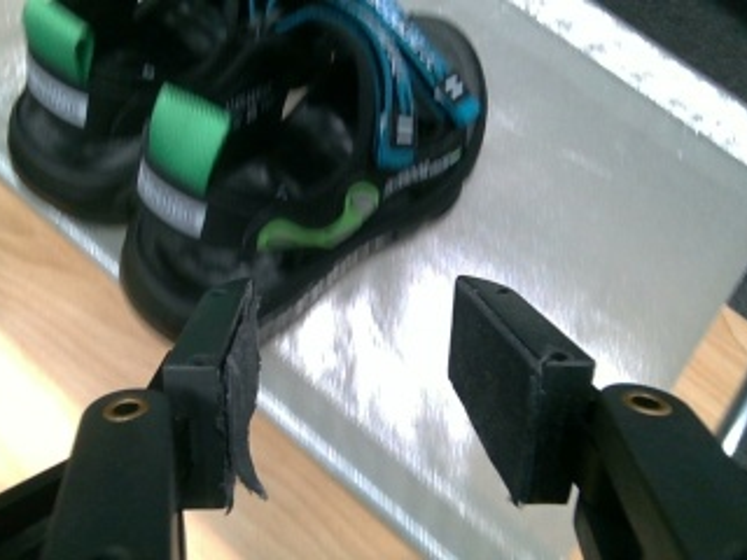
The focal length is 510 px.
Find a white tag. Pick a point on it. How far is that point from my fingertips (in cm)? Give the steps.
Where the fingertips would meet: pixel (354, 319), depth: about 11.2 cm
White tag: pixel (61, 99), depth: about 15.5 cm
Ahead = object depth - fingertip depth = 15.5 - 11.2 = 4.3 cm
Right of the fingertips: about -8.6 cm
Down from the fingertips: about -6.5 cm
Total distance = sqrt(ahead^2 + right^2 + down^2) = sqrt(4.3^2 + (-8.6)^2 + (-6.5)^2) = 11.6 cm
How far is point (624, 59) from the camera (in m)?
0.26
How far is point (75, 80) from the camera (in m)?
0.15
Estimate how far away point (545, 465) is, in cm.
7.5
